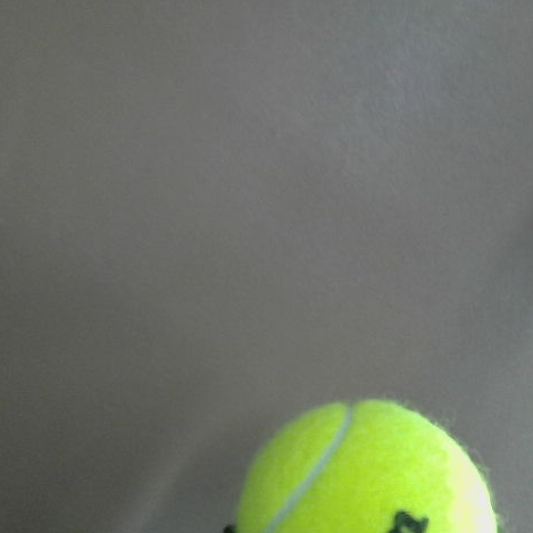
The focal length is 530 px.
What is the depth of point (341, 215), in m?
0.213
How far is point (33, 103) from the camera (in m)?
0.193
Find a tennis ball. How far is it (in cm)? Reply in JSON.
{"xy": [366, 469], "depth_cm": 12.4}
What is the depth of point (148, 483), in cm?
19.8
